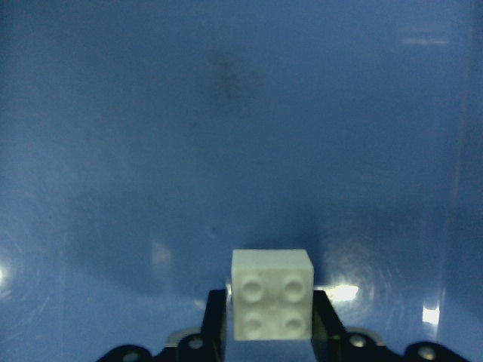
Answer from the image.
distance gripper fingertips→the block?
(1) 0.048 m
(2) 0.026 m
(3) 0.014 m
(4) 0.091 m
2
